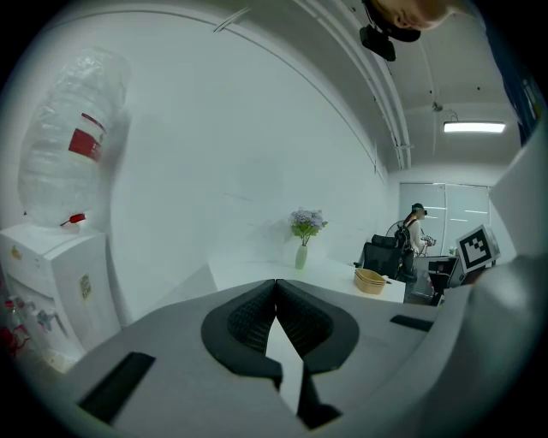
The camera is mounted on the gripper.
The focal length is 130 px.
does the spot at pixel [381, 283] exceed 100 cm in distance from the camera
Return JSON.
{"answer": false}
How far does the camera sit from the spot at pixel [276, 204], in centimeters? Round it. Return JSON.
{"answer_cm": 69}
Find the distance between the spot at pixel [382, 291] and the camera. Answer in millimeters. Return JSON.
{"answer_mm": 454}
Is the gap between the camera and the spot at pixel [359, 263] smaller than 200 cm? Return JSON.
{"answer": true}
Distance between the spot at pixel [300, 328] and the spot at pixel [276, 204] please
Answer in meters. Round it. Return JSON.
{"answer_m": 0.63}
